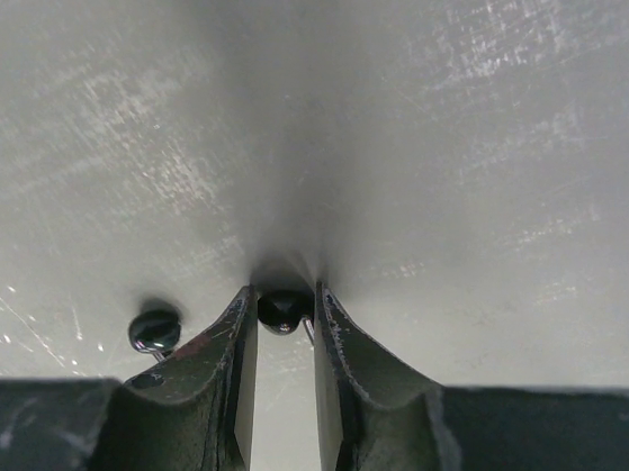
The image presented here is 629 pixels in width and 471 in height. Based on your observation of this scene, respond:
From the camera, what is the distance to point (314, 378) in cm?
7.6

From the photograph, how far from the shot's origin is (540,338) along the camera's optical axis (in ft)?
0.522

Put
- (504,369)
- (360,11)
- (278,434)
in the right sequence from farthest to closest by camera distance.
(278,434)
(504,369)
(360,11)

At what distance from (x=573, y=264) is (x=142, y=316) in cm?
14.4

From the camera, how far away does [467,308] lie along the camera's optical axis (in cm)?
15.1

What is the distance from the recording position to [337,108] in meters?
0.111

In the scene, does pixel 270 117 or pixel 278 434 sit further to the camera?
pixel 278 434

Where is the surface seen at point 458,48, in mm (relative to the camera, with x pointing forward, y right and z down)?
(101, 33, -43)

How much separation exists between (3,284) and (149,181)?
0.262ft

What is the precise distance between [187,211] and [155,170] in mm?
16

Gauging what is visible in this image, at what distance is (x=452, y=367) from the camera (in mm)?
171

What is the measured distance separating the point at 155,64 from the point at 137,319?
90 mm

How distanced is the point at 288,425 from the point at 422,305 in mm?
97

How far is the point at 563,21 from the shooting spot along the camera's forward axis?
0.097 m

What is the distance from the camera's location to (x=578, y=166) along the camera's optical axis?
11.8 centimetres

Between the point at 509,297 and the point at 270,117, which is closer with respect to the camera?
the point at 270,117

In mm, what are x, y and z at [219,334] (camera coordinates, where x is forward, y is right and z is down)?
(98, -21, 22)

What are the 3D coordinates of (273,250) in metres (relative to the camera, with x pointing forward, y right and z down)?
(0.140, -0.013, 0.005)

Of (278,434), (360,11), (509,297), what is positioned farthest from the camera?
(278,434)

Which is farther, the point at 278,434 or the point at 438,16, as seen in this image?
the point at 278,434

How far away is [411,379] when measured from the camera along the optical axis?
73mm

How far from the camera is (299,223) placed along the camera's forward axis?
133 mm
